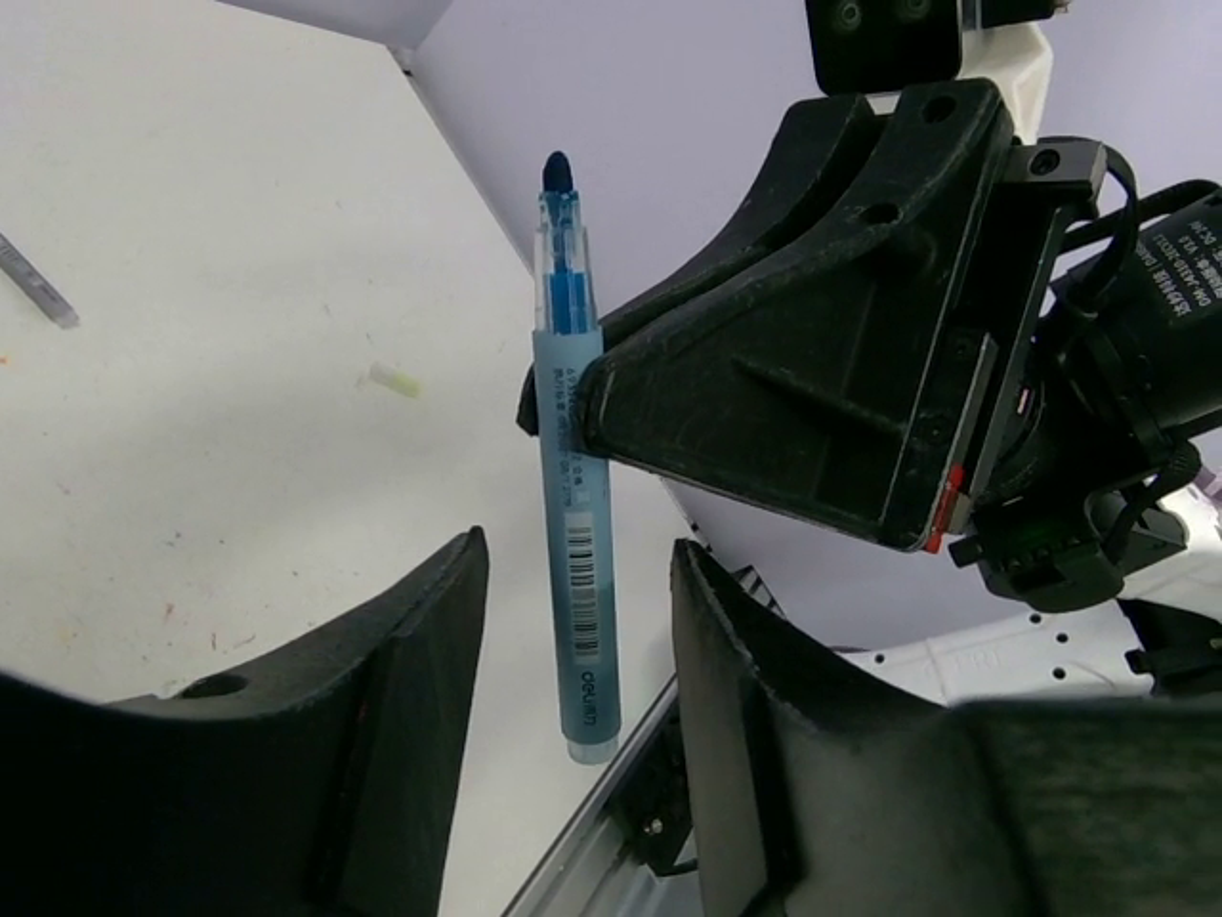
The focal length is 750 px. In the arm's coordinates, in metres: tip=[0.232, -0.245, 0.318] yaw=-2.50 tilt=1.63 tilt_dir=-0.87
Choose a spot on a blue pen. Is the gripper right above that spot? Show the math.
Blue pen: at (575, 480)
Where the gripper would land: (578, 552)
Offset right in the image ≈ -0.022 m
Offset up in the image ≈ -0.009 m (measured in the arm's xy plane; from this camera angle, the point appears above the landing spot)
Image right, in the arm's axes = (cos(yaw), sin(yaw)) = (cos(-2.50), sin(-2.50)) = (-0.801, -0.598)
Image up, in the arm's axes = (-sin(yaw), cos(yaw)) = (0.598, -0.801)
Move = offset right * image right + offset up * image up = -0.022 * (-0.801, -0.598) + (-0.009) * (0.598, -0.801) = (0.012, 0.020) m
New position = tip + move = (0.232, -0.245) + (0.012, 0.020) = (0.244, -0.225) m
Distance to move = sqrt(0.012^2 + 0.020^2) = 0.023 m
Lined up (within 0.02 m)? 0.023 >= 0.02, so no
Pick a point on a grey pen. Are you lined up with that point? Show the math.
Grey pen: at (35, 281)
Where the gripper would land: (578, 552)
Offset right in the image ≈ -0.145 m
Offset up in the image ≈ 0.252 m
Image right, in the arm's axes = (cos(yaw), sin(yaw)) = (cos(-2.50), sin(-2.50)) = (-0.801, -0.598)
Image up, in the arm's axes = (-sin(yaw), cos(yaw)) = (0.598, -0.801)
Move = offset right * image right + offset up * image up = -0.145 * (-0.801, -0.598) + 0.252 * (0.598, -0.801) = (0.267, -0.115) m
New position = tip + move = (0.232, -0.245) + (0.267, -0.115) = (0.499, -0.360) m
Distance to move = sqrt(0.267^2 + (-0.115)^2) = 0.291 m
Lined up (within 0.02 m)? 0.291 >= 0.02, so no
